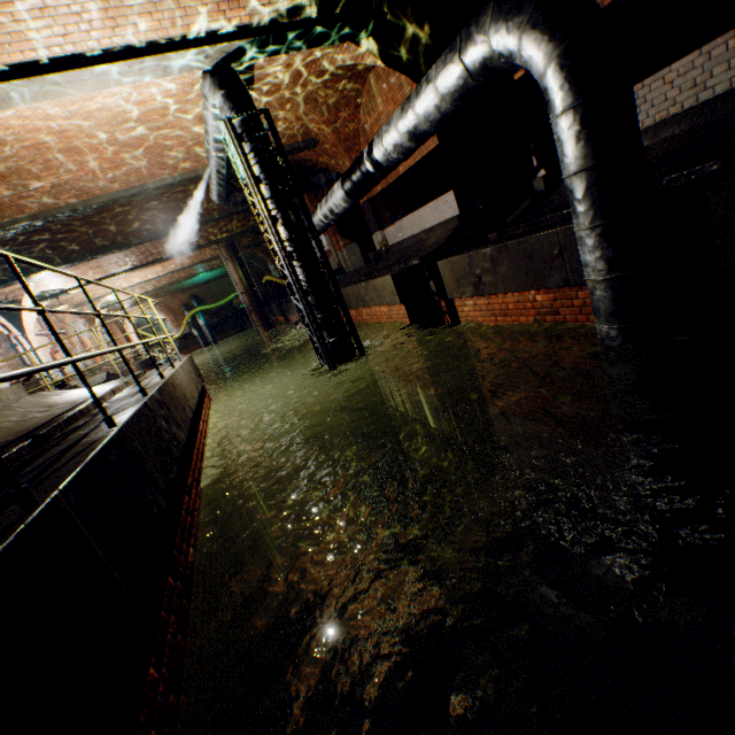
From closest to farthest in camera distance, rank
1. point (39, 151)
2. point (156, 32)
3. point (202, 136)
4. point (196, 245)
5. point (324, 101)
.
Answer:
1. point (156, 32)
2. point (39, 151)
3. point (202, 136)
4. point (324, 101)
5. point (196, 245)

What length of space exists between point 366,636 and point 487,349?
196 inches

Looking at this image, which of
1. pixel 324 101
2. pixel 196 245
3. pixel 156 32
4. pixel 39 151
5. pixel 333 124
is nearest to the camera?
pixel 156 32

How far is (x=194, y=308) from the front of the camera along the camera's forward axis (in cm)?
3641

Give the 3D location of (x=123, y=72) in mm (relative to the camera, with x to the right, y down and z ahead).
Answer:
(-3652, -4409, 5500)

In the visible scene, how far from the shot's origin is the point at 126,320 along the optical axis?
35.2 metres

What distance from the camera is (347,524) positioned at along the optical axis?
8.75m

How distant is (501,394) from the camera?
660cm

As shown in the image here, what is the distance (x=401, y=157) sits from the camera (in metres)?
5.74

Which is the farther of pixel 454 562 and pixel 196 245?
pixel 196 245

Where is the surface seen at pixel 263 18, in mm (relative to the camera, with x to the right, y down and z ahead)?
(-1636, -5487, 5785)

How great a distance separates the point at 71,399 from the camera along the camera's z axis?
563cm

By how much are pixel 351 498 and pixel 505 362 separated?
685 cm

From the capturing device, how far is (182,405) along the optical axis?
499cm

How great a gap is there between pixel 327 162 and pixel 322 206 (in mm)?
4316

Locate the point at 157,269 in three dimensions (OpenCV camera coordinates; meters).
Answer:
(-12.61, -5.91, 22.11)

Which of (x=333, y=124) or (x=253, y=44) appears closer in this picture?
(x=253, y=44)

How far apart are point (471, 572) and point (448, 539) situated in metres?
0.90

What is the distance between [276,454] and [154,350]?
28.1 meters

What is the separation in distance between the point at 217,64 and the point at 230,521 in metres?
7.22

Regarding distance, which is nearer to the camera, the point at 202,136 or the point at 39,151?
the point at 39,151

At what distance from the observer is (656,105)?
15.6 ft

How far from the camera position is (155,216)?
520 inches
